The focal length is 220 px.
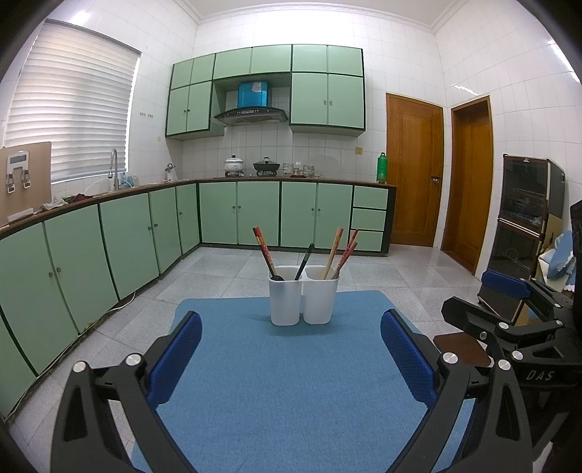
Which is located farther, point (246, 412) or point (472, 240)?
point (472, 240)

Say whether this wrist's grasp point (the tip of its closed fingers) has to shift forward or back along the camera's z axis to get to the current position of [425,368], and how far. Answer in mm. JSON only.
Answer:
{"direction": "back", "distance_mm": 65}

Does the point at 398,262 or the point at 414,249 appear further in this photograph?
the point at 414,249

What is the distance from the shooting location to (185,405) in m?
0.262

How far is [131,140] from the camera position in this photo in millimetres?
1616

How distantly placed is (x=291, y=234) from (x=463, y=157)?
2479mm

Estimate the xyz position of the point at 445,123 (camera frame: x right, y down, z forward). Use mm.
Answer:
(2070, -1650, 2101)

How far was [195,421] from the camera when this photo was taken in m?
0.238

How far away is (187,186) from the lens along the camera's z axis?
2.013 metres

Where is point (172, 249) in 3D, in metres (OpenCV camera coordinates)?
(-1.067, 0.017, 1.831)

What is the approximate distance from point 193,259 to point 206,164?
4.383ft

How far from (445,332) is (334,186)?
1.612 m

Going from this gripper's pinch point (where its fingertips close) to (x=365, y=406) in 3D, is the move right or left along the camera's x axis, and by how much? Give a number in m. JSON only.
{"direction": "right", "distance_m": 0.120}

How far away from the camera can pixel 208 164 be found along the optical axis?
2.637 metres

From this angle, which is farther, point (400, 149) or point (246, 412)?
point (400, 149)

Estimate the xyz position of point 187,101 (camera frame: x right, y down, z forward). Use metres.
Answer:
(-1.188, -1.687, 1.978)

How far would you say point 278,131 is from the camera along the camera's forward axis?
2436 mm

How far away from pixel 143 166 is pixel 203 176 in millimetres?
908

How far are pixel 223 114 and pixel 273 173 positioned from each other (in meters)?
0.887

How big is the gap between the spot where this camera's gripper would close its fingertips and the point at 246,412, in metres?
0.267

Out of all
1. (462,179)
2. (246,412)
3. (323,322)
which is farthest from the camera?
(462,179)

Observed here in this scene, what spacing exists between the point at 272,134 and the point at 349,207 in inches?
51.12

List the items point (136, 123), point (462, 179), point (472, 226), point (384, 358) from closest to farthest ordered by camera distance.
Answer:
point (384, 358) < point (136, 123) < point (472, 226) < point (462, 179)

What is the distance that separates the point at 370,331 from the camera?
465 mm

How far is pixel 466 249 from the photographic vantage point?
212.5 cm

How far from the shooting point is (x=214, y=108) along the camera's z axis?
2.080 metres

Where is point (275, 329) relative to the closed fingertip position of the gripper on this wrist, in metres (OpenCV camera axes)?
(-0.032, 0.146, 0.341)
